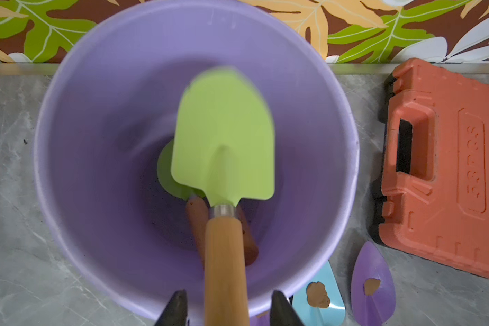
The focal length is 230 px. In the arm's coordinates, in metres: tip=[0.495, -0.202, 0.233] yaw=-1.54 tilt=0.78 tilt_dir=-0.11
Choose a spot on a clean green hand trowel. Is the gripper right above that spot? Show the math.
Clean green hand trowel: pixel (223, 142)
Where the gripper would land: (227, 306)
Offset right in the image ≈ 0.003 m
Offset up in the image ≈ 0.088 m
Image right, in the arm's axes = (cos(yaw), sin(yaw)) = (cos(-1.54), sin(-1.54)) = (0.031, -1.000)
Image up, in the arm's axes = (-sin(yaw), cos(yaw)) = (1.000, 0.031)
Move = offset right · image right + offset up · image up = 0.003 · (0.031, -1.000) + 0.088 · (1.000, 0.031) = (0.088, 0.000) m
Goal = tip + move = (0.495, -0.202) + (0.088, 0.000) = (0.583, -0.202) m
Distance to move = √(0.088² + 0.000²) = 0.088 m
Lined up (within 0.02 m)? 0.088 ≥ 0.02, so no
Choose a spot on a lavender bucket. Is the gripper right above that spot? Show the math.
Lavender bucket: pixel (69, 185)
Where the gripper would land: (227, 306)
Offset right in the image ≈ -0.092 m
Offset up in the image ≈ 0.057 m
Image right, in the arm's axes = (cos(yaw), sin(yaw)) = (cos(-1.54), sin(-1.54)) = (0.031, -1.000)
Image up, in the arm's axes = (-sin(yaw), cos(yaw)) = (1.000, 0.031)
Move = offset right · image right + offset up · image up = -0.092 · (0.031, -1.000) + 0.057 · (1.000, 0.031) = (0.054, 0.094) m
Goal = tip + move = (0.495, -0.202) + (0.054, 0.094) = (0.549, -0.108) m
Distance to move = √(0.054² + 0.094²) = 0.108 m
Lined up (within 0.02 m)? 0.108 ≥ 0.02, so no
